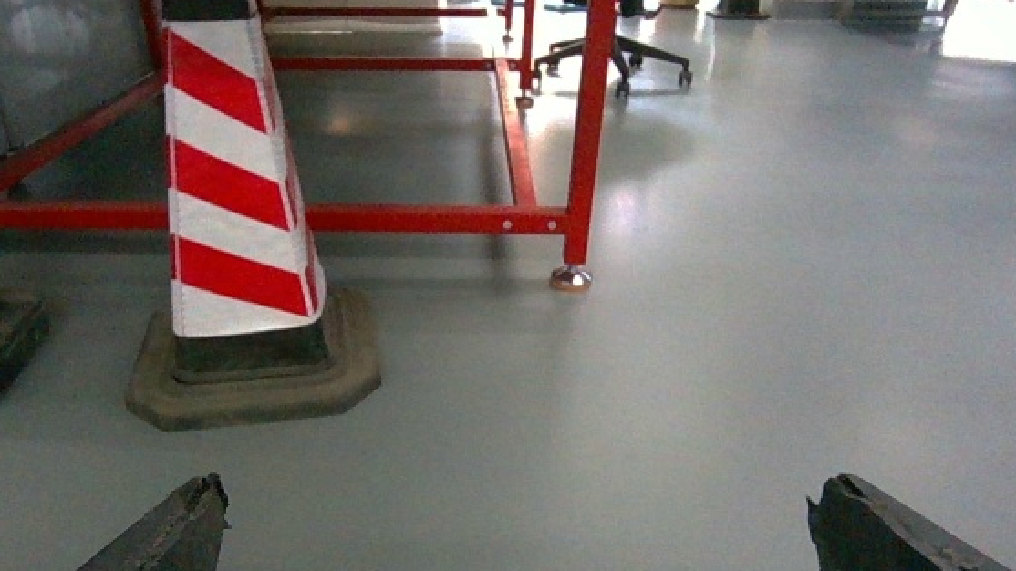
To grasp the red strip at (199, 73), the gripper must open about six centimetres.
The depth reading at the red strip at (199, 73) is ninety-two centimetres.
